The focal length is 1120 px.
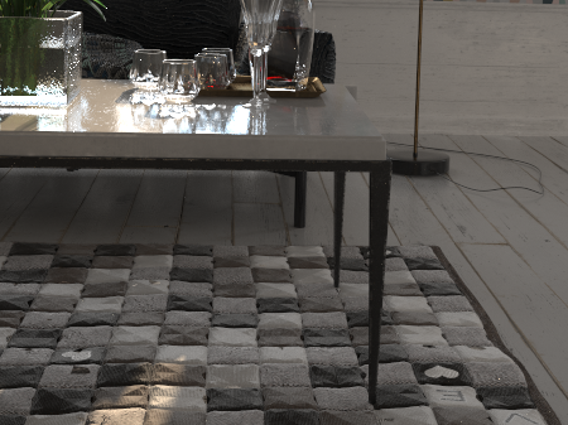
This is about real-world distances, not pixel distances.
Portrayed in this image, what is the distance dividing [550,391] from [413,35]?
2883 mm

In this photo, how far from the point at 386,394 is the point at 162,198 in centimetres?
169

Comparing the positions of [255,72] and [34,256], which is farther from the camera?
[34,256]

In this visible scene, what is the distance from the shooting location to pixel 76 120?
6.74 ft

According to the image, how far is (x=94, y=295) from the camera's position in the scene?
2.67m

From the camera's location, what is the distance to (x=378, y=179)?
197 cm

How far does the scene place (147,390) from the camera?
6.98 ft

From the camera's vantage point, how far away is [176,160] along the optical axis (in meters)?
1.95

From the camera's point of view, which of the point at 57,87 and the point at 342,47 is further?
the point at 342,47

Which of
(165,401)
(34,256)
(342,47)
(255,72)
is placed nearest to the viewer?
(165,401)

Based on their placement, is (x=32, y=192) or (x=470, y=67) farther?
(x=470, y=67)

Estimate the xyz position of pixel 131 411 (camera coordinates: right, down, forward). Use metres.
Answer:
(-0.26, 0.34, 2.03)

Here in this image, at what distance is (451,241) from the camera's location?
323 cm

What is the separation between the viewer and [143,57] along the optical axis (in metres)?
2.44

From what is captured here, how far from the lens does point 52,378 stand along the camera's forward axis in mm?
2168

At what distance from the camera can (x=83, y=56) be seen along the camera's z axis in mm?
3347

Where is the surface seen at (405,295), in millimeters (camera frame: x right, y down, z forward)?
(290, 194, 2701)

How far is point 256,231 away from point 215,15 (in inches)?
33.4

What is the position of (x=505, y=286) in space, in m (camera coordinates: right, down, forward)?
(0.55, 0.18, 2.83)

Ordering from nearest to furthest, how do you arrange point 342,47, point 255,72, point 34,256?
1. point 255,72
2. point 34,256
3. point 342,47

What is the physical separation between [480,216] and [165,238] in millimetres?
1003

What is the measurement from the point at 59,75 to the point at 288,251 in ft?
3.43

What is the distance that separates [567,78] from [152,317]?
299 cm
